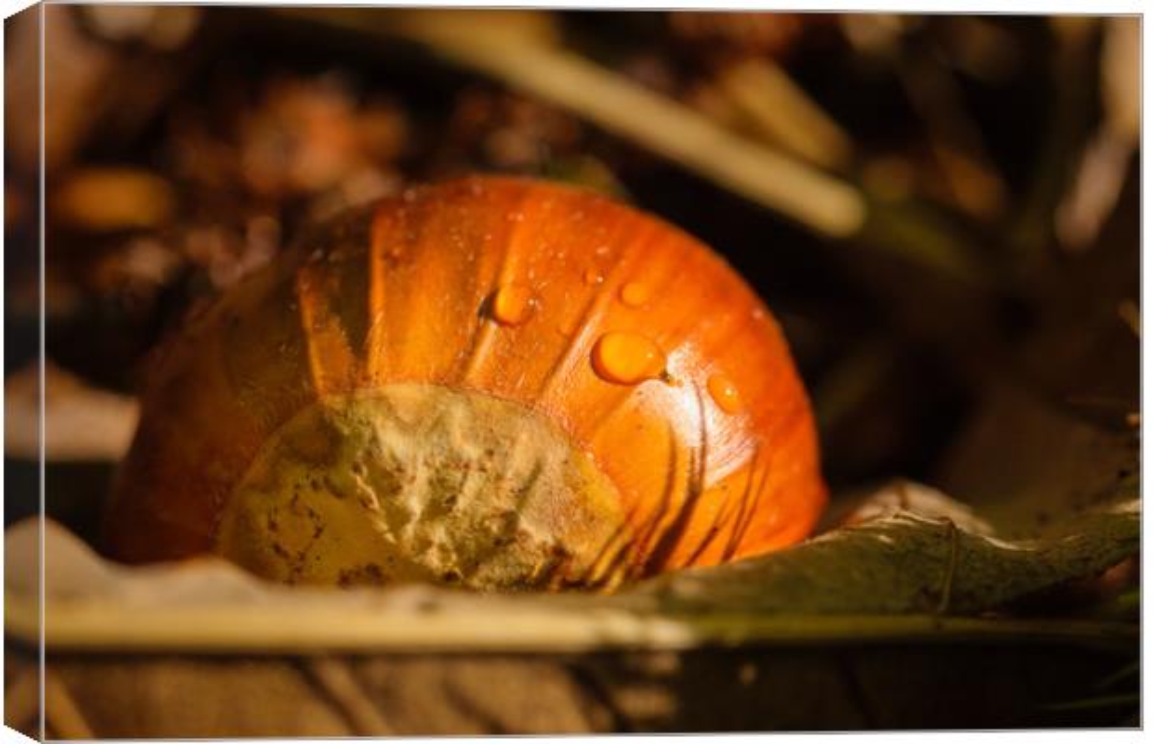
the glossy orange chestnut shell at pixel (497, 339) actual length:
25mm
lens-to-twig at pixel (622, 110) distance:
128mm
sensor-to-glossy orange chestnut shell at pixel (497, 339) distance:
82mm
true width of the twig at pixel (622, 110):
3mm
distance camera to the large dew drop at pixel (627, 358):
83mm
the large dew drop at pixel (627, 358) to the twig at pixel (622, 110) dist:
47mm
